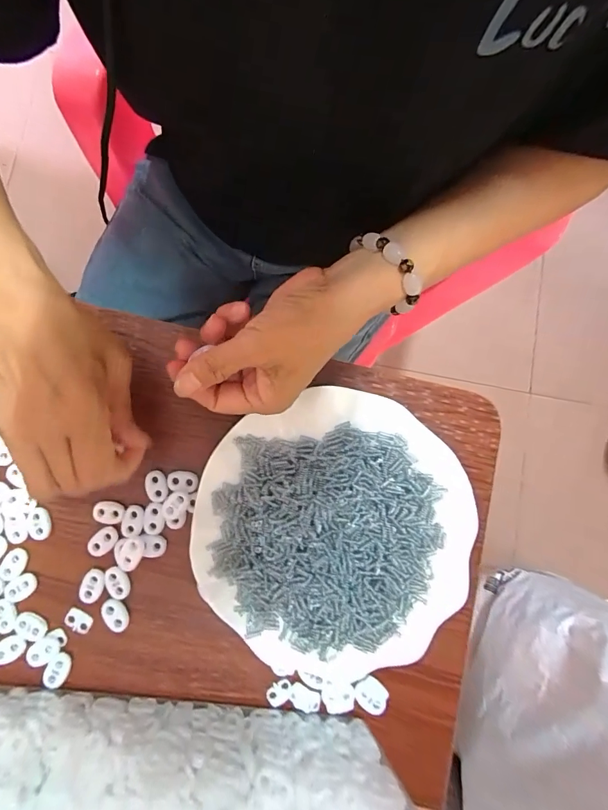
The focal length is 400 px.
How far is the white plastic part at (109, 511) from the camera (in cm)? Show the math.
Endpoints: (92, 513), (124, 513)
Actual size ≈ 2.4 cm
Apparent size = 124 - 92 = 32 px
Depth = focal length · actual size / apparent size = 400 · 2.4 / 32 = 30.0 cm
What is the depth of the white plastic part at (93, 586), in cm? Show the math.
Endpoints: (99, 569), (84, 604)
Actual size ≈ 2.7 cm
Apparent size = √((99 - 84)² + (604 - 569)²) = 38 px
Depth = focal length · actual size / apparent size = 400 · 2.7 / 38 = 28.4 cm
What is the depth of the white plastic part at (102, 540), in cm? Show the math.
Endpoints: (89, 553), (116, 530)
Actual size ≈ 2.6 cm
Apparent size = √((116 - 89)² + (553 - 530)²) = 35 px
Depth = focal length · actual size / apparent size = 400 · 2.6 / 35 = 29.7 cm
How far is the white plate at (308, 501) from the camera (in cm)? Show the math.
Endpoints: (334, 386), (334, 680)
Actual size ≈ 20.3 cm
Apparent size = 680 - 386 = 294 px
Depth = focal length · actual size / apparent size = 400 · 20.3 / 294 = 27.6 cm
